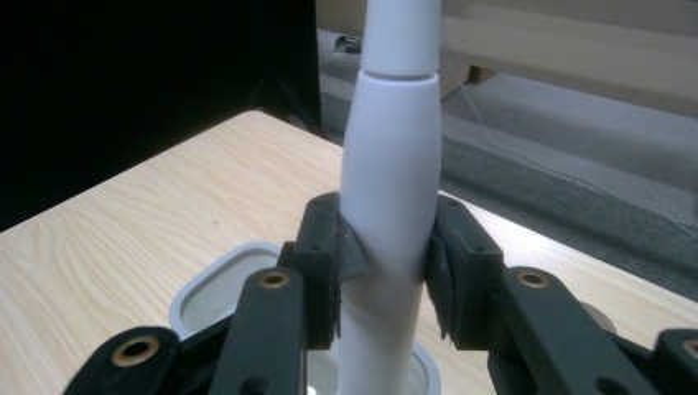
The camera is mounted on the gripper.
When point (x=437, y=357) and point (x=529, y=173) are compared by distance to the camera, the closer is point (x=437, y=357).
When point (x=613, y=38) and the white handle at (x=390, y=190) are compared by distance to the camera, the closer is the white handle at (x=390, y=190).
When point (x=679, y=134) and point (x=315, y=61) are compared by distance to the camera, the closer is point (x=315, y=61).
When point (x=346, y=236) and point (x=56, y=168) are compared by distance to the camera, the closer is point (x=346, y=236).
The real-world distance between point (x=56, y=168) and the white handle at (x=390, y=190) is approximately 110.2 centimeters.
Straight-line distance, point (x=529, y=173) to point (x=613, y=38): 55.1 centimeters.
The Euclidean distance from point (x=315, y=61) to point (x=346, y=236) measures 138.3 centimeters.
